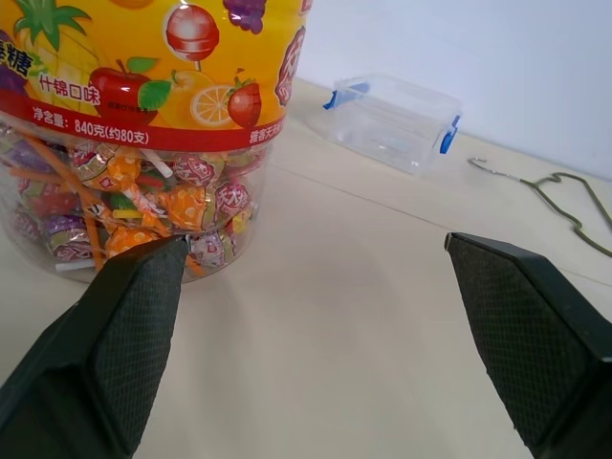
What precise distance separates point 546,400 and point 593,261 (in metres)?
0.359

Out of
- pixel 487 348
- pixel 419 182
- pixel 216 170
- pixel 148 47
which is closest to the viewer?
pixel 487 348

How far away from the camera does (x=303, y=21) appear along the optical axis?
0.152 meters

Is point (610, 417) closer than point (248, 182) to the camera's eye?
Yes

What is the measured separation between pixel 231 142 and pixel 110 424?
0.117 metres

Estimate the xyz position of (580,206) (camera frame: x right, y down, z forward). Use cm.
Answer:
(34.4, -2.8, 45.6)

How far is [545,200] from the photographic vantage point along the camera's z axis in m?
0.452

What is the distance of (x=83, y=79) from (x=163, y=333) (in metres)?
0.089

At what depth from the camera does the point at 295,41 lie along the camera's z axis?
153mm

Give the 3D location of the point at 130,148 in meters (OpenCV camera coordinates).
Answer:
(-0.064, -0.030, 0.142)

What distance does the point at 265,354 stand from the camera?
0.591 feet

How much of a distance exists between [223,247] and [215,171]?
4.9 cm

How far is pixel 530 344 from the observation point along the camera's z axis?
67mm

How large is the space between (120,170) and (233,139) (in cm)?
4.6

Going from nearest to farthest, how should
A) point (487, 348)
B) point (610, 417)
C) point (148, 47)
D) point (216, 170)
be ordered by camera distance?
1. point (610, 417)
2. point (487, 348)
3. point (148, 47)
4. point (216, 170)

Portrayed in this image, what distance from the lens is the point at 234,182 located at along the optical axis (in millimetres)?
182

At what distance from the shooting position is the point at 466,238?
95mm

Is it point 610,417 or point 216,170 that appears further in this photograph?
point 216,170

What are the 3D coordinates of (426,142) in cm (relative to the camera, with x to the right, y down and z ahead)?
(13.4, -9.1, 39.9)

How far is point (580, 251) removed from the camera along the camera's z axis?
0.355 metres

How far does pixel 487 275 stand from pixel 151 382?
0.242ft

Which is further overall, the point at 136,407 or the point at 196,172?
the point at 196,172

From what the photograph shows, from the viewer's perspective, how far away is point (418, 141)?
40.3 centimetres
